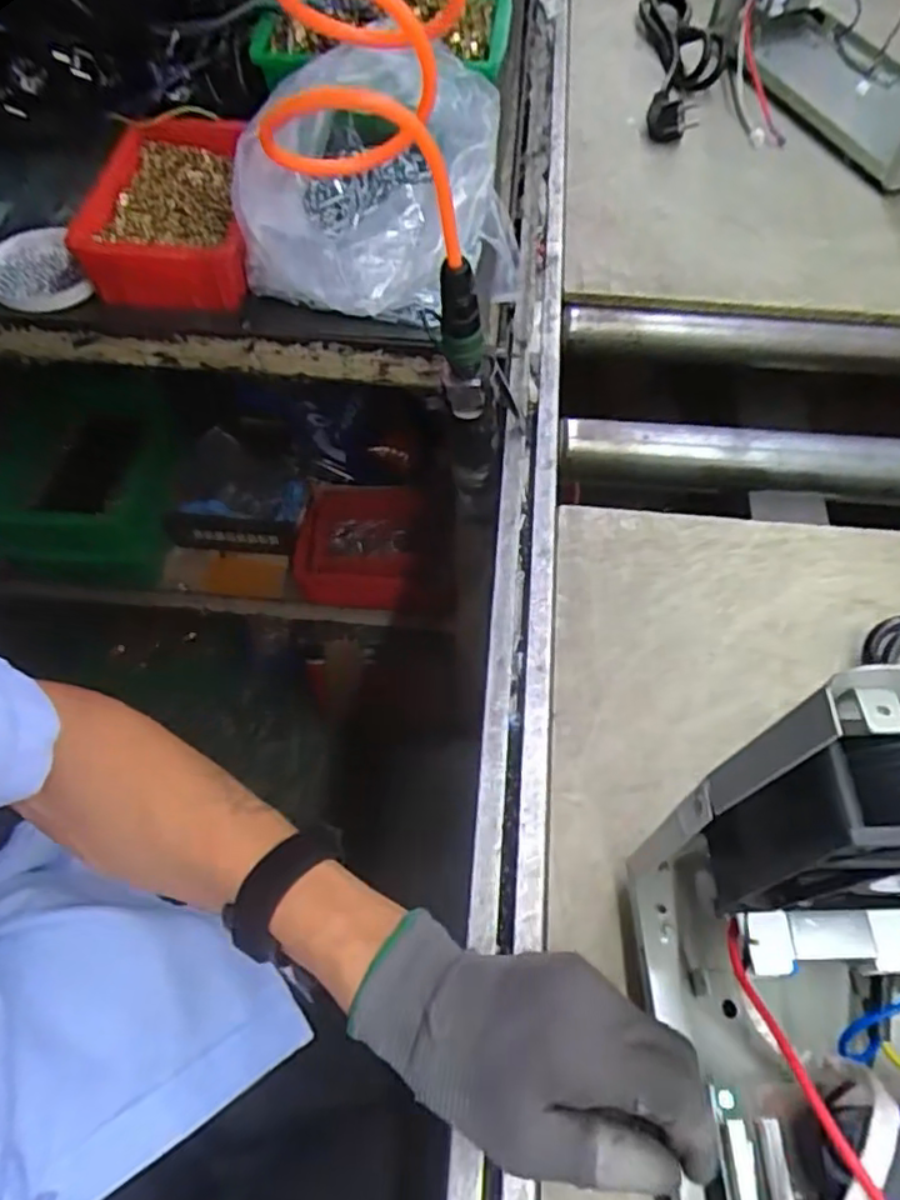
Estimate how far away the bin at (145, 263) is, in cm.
65.2
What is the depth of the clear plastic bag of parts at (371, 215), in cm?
63.8
